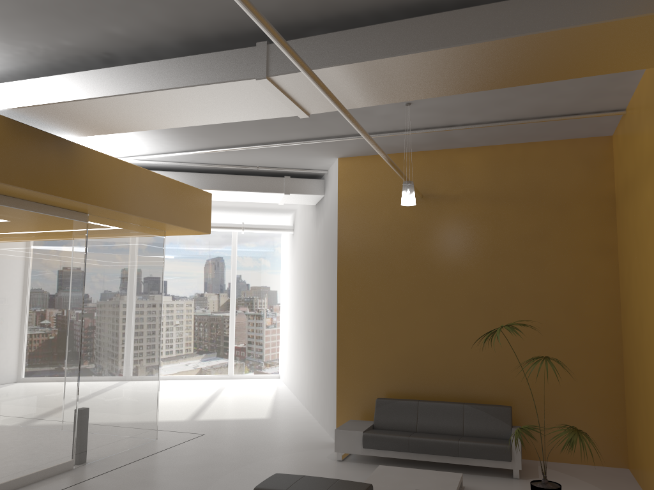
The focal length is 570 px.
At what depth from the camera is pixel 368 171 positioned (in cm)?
905

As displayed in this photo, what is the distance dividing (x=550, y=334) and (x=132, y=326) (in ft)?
19.7

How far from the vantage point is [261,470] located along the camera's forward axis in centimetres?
720

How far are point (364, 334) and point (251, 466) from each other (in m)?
2.57

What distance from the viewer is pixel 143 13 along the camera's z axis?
15.5ft

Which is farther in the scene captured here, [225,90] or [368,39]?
[225,90]

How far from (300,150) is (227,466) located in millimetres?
4677

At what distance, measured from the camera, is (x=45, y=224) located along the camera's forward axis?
6.89m

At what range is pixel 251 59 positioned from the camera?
4.89 m

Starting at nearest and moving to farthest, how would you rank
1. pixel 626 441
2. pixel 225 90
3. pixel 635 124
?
1. pixel 225 90
2. pixel 635 124
3. pixel 626 441

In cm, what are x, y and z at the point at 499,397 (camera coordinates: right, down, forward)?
(245, 216, 803)

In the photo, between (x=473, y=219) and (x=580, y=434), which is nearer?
(x=580, y=434)

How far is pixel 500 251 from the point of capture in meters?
8.25

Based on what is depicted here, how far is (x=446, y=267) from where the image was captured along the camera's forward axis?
27.8ft

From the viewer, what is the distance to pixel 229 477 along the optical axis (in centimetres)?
689

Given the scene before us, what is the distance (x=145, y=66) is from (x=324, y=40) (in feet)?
5.75

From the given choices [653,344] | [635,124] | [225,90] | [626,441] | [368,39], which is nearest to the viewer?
[368,39]

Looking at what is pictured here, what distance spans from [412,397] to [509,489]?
2132 millimetres

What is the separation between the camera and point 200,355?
16273 millimetres

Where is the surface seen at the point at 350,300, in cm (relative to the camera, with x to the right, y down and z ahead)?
(38, 87, 891)

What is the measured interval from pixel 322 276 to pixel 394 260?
1970 millimetres

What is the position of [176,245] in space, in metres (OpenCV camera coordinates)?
(-4.38, 0.03, 16.48)

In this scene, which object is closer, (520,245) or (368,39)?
(368,39)
